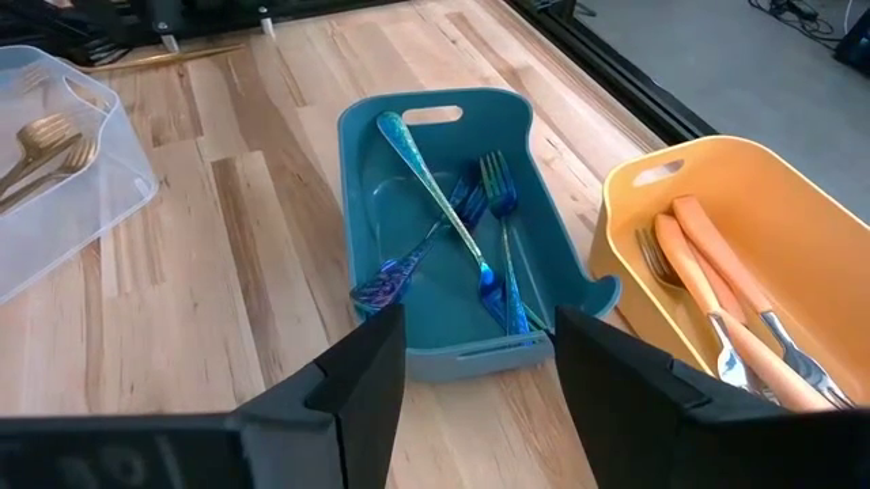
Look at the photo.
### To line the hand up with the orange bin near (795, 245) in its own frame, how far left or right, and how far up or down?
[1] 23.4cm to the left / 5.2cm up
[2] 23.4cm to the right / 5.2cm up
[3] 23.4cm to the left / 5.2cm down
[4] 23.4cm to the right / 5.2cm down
4

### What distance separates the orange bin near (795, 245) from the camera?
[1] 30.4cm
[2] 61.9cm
1

